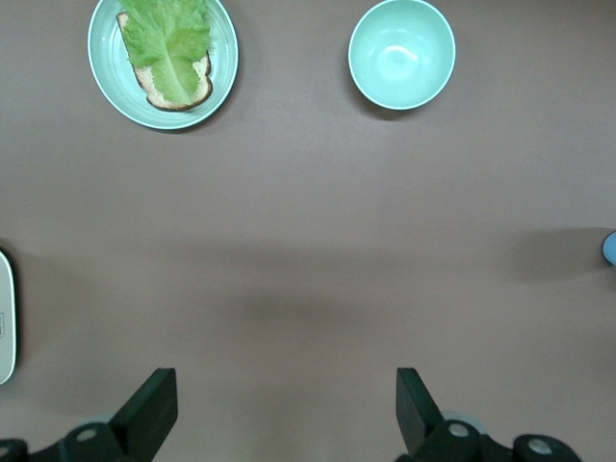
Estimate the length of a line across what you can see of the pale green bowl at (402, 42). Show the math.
Real size ≈ 13.3 cm
Opposite edges: (348, 54), (454, 54)
Size in pixels = 454 - 348 = 106 px
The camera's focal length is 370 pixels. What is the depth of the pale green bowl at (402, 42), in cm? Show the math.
Depth = focal length × real size / size in pixels = 370 × 13.3 / 106 = 46.4 cm
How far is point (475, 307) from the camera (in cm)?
57.7
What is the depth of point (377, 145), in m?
0.54
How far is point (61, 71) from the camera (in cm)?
52.0
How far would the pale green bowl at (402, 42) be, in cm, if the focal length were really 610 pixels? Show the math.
Depth = focal length × real size / size in pixels = 610 × 13.3 / 106 = 76.5 cm
